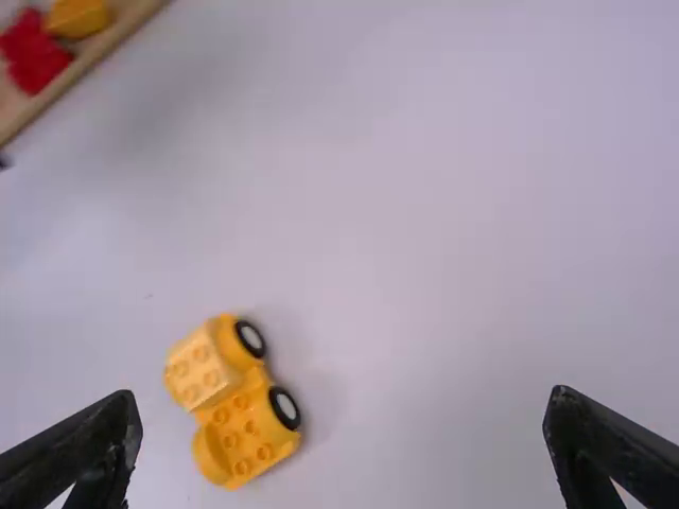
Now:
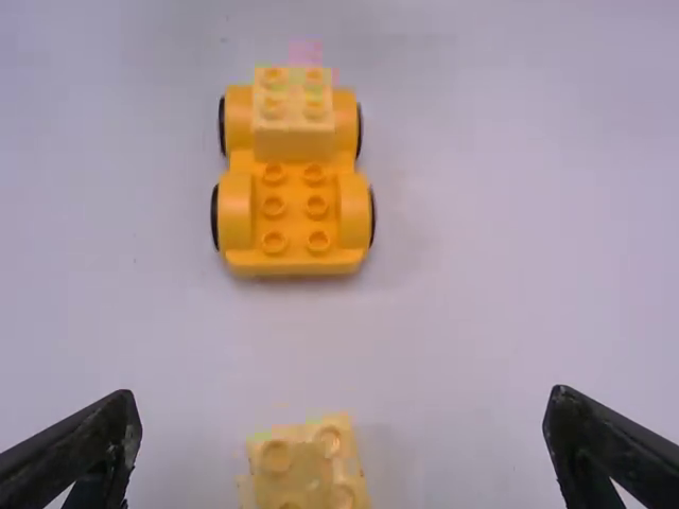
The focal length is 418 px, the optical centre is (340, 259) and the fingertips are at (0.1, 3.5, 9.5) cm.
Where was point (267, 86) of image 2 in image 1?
[178, 377]
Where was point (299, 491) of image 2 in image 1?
out of view
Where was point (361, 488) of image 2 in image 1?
out of view
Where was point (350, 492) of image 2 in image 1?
out of view
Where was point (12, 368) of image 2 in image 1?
out of view
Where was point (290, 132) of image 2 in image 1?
[207, 397]
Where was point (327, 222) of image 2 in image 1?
[261, 436]
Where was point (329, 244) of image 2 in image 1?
[269, 451]
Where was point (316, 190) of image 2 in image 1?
[247, 412]
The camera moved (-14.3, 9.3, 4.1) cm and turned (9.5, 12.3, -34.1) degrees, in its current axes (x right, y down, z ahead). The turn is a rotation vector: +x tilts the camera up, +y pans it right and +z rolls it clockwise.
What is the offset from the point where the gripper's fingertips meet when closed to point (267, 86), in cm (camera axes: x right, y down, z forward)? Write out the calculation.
In image 1: (178, 377)
Lens distortion: small
Corrected for the turn = (178, 377) rotated by (-9.5, -12.3, 34.1) degrees = (-12, 309)
Disparity in x = -12 - 267 = -279 px
Pixels from centre = -12 - 340 = -352 px
Depth = (focal length × move right - pixels from centre × move ahead) / disparity = (418 × (-14.3) - (-352) × 4.1) / (-279) = (-5977.4 - (-1443.2)) / (-279) = -4534.2 / (-279) = 16.3 cm
Right of the camera = (x - centre x) × depth / focal length = (267 - 340) × 16.3 / 418 = -2.8 cm
Down from the camera = (y - centre y) × depth / focal length = (86 - 259) × 16.3 / 418 = -6.7 cm
From the fingertips = (right, down, depth) - fingertips = (-2.8, -6.7, 16.3) - (0.1, 3.5, 9.5) = (-2.9, -10.2, 6.8) cm
Is that point where the fingertips would close? no
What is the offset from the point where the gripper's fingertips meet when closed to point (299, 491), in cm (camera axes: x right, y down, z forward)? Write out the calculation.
In image 1: out of view, so can't triangulate
Depth by eye ≈ 11.8 cm
Right of the camera = (x - centre x) × depth / focal length = (299 - 340) × 11.8 / 418 = -1.2 cm
Down from the camera = (y - centre y) × depth / focal length = (491 - 259) × 11.8 / 418 = 6.5 cm
From the fingertips = (right, down, depth) - fingertips = (-1.2, 6.5, 11.8) - (0.1, 3.5, 9.5) = (-1.3, 3.0, 2.3) cm
Is that point where the fingertips would close? no
